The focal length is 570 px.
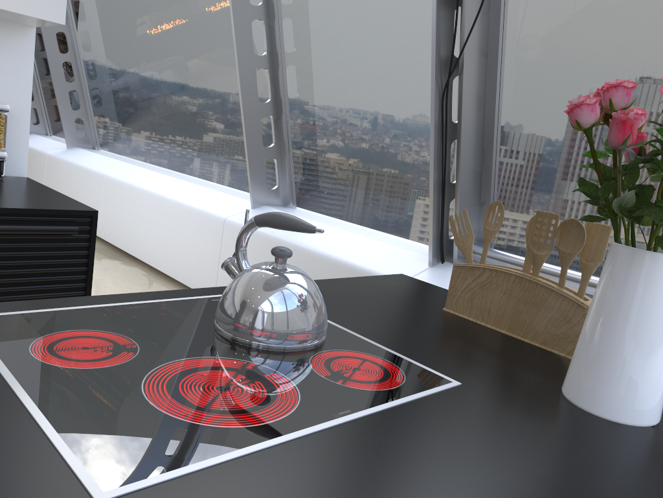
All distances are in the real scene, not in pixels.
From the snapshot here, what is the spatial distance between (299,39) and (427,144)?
3.73ft

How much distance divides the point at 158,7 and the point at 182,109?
0.82 metres

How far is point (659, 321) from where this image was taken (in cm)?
92

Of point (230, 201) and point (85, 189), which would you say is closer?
point (230, 201)

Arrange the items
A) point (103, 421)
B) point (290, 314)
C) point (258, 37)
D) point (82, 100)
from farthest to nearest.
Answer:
point (82, 100) > point (258, 37) > point (290, 314) > point (103, 421)

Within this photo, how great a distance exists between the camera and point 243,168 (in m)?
4.45

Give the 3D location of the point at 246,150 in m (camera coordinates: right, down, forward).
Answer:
(-0.56, -0.65, 3.80)

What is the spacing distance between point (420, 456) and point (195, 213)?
3.54 metres

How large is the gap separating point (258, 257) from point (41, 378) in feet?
9.13

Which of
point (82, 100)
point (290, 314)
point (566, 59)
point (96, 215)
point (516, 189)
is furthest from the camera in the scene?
point (82, 100)

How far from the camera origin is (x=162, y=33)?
15.6 ft

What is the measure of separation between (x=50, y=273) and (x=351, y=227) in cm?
195

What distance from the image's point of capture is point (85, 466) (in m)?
0.61

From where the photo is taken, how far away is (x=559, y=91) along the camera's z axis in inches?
97.3

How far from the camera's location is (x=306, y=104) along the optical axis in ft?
12.1

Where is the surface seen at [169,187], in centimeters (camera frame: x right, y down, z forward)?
(-129, -49, 460)

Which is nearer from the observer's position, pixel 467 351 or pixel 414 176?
pixel 467 351

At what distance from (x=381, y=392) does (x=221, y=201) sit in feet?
11.2

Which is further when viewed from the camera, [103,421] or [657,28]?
[657,28]

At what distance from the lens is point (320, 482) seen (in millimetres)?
649

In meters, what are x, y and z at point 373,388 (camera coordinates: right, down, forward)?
(0.07, 0.22, 0.93)

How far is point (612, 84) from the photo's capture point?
959 mm

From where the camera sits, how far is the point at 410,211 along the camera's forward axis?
3.30 meters
